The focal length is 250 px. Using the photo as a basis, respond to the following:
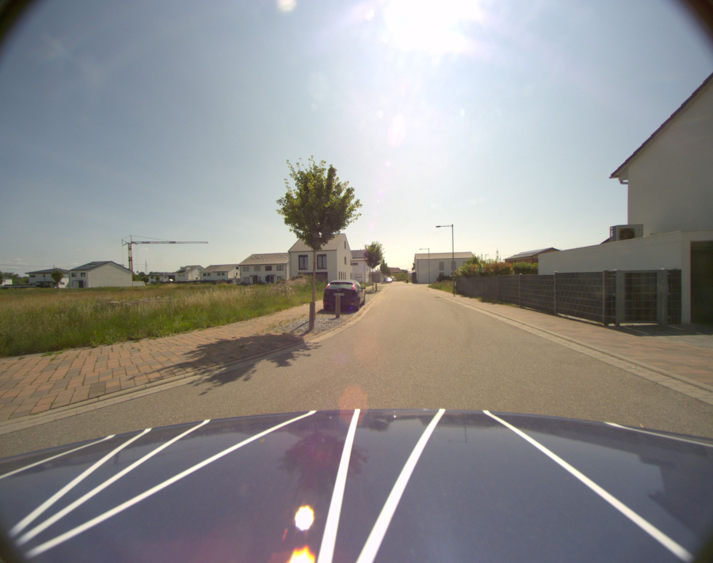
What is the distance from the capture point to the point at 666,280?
641 cm

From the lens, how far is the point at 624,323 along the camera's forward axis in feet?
21.6

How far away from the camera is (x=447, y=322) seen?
912 cm

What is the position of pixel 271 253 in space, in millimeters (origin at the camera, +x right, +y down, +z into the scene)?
(-25406, -8963, 74071)

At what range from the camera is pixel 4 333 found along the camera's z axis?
574 cm

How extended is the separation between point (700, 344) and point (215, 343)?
1107 centimetres

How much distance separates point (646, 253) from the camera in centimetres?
721

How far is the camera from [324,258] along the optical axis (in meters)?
43.1

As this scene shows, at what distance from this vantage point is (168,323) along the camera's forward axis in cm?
796

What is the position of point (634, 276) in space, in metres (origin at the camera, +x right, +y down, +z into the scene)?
(7.17, -0.19, 6.50)

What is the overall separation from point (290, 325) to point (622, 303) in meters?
9.76

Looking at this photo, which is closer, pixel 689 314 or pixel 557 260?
pixel 689 314

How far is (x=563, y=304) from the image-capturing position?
8339 millimetres

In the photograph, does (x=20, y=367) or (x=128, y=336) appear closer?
(x=20, y=367)

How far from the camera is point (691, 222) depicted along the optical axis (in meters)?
8.61

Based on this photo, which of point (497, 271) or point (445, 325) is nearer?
point (445, 325)

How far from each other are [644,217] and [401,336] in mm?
11605

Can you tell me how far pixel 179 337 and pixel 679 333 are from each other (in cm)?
1307

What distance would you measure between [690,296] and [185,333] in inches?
550

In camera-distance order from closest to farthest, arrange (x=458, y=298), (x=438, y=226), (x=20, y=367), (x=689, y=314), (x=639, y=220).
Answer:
(x=20, y=367) < (x=689, y=314) < (x=639, y=220) < (x=458, y=298) < (x=438, y=226)

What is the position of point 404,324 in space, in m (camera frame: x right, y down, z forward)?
(1.67, 1.44, 8.99)

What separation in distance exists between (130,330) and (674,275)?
14.4 metres

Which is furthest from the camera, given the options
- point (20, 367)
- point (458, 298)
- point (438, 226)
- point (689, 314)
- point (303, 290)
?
point (303, 290)
